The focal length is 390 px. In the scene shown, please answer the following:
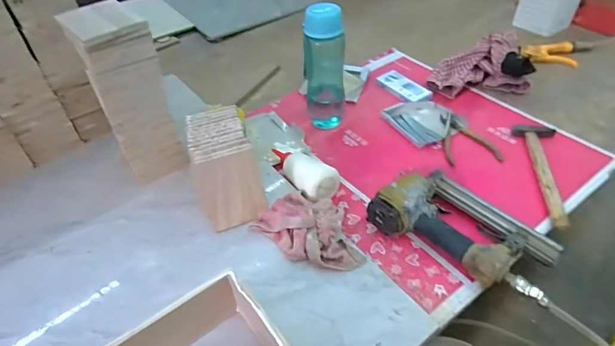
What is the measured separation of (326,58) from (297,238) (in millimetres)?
346

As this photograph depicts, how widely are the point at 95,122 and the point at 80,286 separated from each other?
339 mm

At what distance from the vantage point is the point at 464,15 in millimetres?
1268

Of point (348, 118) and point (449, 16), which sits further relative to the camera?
point (449, 16)

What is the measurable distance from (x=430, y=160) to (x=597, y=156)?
298 mm

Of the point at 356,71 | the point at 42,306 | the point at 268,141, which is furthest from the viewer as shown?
the point at 356,71

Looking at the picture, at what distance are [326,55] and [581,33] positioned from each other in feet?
2.580

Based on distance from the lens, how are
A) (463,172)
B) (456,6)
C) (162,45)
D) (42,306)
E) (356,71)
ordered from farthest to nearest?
(456,6), (162,45), (356,71), (463,172), (42,306)

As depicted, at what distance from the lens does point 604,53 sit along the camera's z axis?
1.003 metres

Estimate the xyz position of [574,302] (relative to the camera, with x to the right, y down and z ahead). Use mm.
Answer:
(861, 420, 1265)

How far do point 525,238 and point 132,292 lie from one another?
1.823ft

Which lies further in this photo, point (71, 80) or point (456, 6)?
point (456, 6)

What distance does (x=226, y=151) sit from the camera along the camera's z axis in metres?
0.587

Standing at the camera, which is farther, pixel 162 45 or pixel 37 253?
pixel 162 45

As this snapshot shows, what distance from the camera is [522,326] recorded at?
1.131 m

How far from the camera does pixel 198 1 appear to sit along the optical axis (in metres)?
1.191

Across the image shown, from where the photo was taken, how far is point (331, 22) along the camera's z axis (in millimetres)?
675

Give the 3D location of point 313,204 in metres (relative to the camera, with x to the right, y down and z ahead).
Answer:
(0.010, 0.050, 0.607)

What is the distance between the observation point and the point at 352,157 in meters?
0.745

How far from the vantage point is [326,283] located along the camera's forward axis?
535mm

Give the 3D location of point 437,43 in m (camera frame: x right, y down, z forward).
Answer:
(0.441, -0.439, 1.323)

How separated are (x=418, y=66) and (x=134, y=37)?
2.214 ft

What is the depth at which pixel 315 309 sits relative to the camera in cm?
50.7
